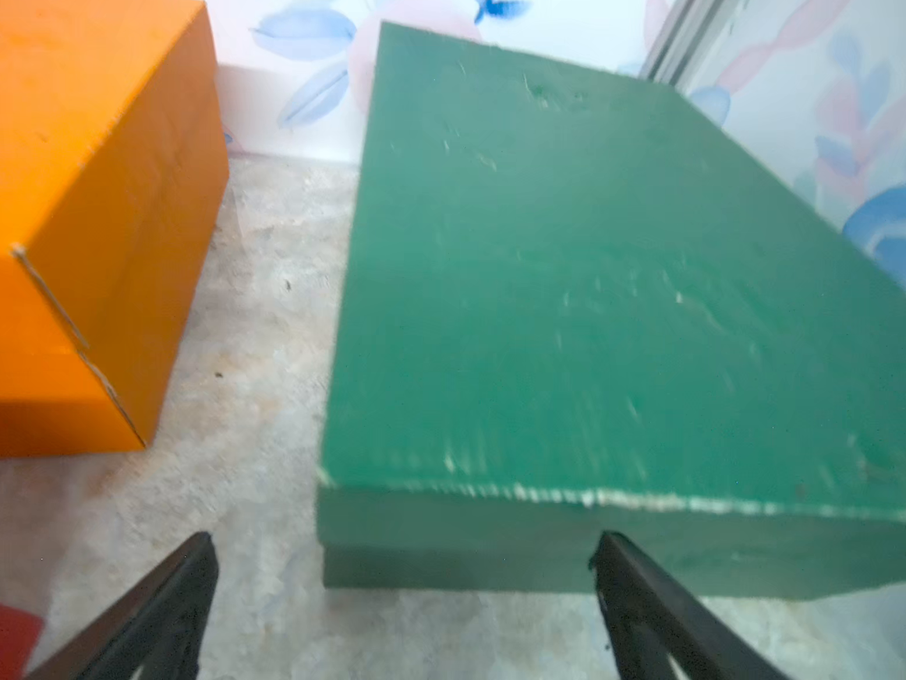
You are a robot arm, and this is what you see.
Looking at the wrist camera feed, what's the up/down separation between the green shoebox near 638,296 and the gripper's pointing line (mm)?
up 35

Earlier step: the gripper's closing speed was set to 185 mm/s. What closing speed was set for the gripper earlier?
185 mm/s

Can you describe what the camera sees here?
A large green box-shaped object with worn, chipped edges fills much of the view, with part of an orange one to its left. A small bit of something red shows in the lower left corner, and two dark gripper tips reach in from the bottom. Behind everything are pale panels with a pink and blue leafy pattern.

In the direction the gripper is pointing, how far off is the green shoebox near 638,296 (mm)?
70

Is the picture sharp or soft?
It is rather soft, with some blur across the scene.

Is the gripper currently to the right of the green shoebox near 638,296, so that it must move left?
No.

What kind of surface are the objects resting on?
They rest on a pale, mottled surface with small dark specks and brownish stains.

